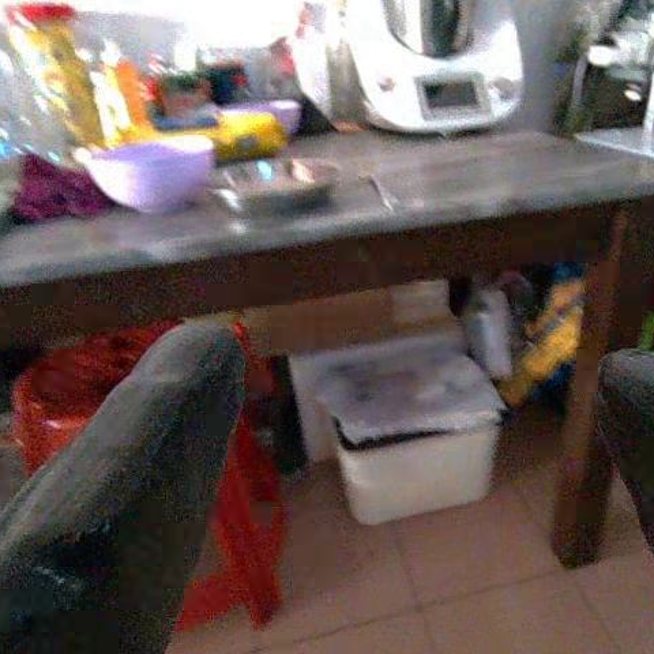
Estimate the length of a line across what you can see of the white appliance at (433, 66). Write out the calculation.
True size: about 40.8 cm
Opposite edges: (297, 66), (521, 66)
Size in the image = 521 - 297 = 224 px
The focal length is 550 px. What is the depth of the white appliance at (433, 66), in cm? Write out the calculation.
Depth = focal length * true size / size in the image = 550 * 40.8 / 224 = 100.2 cm
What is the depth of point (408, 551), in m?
1.039
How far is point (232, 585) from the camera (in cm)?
89.7
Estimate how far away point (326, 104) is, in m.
1.067
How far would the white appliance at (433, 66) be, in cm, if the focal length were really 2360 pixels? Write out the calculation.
Depth = focal length * true size / size in the image = 2360 * 40.8 / 224 = 429.9 cm
